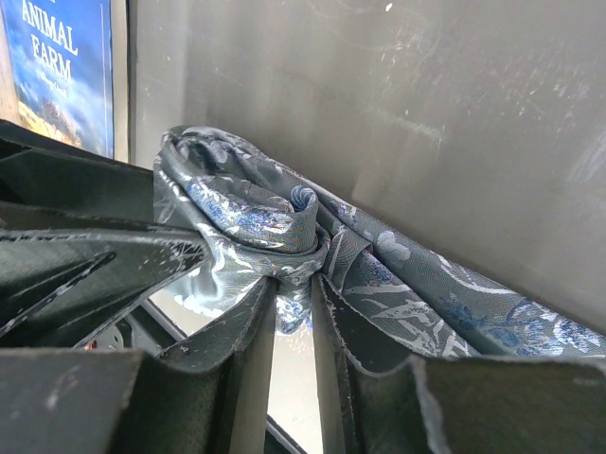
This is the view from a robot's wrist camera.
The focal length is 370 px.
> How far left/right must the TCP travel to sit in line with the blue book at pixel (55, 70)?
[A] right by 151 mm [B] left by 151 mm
B
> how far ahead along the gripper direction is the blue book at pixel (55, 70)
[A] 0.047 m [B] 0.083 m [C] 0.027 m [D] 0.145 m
D
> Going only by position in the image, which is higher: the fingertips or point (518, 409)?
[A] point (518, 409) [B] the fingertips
B
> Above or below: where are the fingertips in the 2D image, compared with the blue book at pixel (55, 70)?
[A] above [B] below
B
